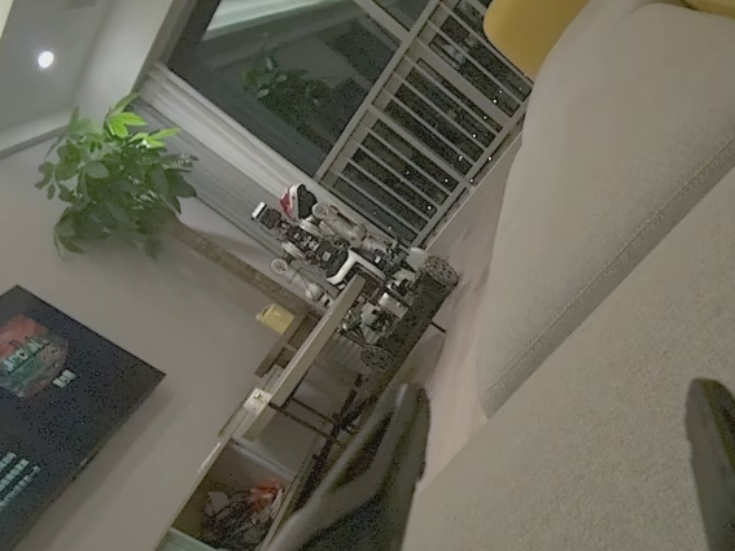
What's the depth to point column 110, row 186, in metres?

3.72 meters

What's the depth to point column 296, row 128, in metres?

4.42 meters

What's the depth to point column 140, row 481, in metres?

2.94 meters

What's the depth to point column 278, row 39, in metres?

4.19 meters

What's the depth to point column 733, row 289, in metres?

0.30 meters

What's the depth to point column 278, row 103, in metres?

4.37 meters

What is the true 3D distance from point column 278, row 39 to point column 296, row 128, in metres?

0.54 meters

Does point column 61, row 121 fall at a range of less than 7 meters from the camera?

yes

